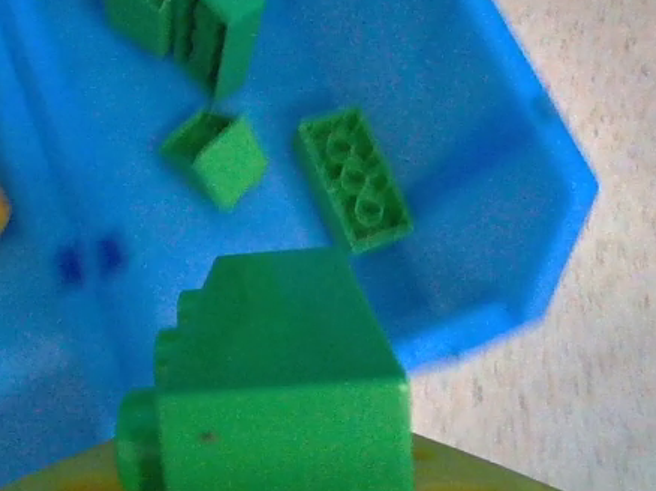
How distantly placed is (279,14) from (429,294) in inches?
6.42

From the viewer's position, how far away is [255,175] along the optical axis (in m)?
0.260

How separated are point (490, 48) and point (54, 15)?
200mm

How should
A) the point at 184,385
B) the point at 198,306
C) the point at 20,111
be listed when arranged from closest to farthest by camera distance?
the point at 184,385 < the point at 198,306 < the point at 20,111

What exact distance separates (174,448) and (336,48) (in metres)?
0.263

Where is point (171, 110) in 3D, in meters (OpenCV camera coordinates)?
(-0.075, -0.065, 0.274)

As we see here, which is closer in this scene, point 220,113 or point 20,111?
point 20,111

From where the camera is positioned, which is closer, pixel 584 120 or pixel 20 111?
pixel 20 111

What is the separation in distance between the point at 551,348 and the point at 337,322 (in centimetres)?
26.3

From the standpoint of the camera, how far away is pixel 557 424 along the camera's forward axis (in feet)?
0.945

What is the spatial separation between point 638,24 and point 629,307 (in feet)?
0.610

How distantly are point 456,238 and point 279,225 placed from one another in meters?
0.080

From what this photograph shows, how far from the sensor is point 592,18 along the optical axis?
371mm

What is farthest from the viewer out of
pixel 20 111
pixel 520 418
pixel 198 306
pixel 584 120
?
pixel 584 120

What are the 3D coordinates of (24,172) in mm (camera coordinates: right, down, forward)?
(-78, -19, 142)

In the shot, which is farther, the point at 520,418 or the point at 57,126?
the point at 520,418

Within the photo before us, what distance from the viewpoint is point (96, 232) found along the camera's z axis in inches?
5.62

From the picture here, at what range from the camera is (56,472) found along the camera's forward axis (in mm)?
69

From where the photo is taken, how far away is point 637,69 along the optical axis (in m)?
0.369

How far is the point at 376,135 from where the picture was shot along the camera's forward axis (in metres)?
0.277

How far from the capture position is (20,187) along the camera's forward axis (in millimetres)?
141

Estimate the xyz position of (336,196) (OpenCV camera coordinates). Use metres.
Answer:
(0.003, -0.022, 0.265)

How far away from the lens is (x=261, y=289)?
0.077m
